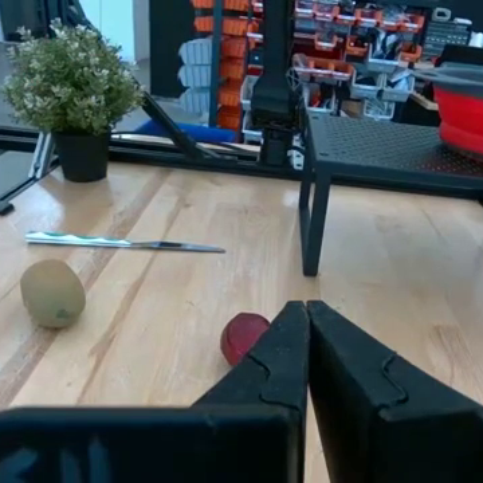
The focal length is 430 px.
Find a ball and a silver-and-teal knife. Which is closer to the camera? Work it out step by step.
Ball: at (51, 287), depth ~ 36.1 cm
Silver-and-teal knife: at (36, 236), depth ~ 50.0 cm
Comparison: 36.1 < 50.0
Answer: ball
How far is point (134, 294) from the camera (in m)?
0.432
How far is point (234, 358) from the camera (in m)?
0.340
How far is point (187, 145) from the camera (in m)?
0.750
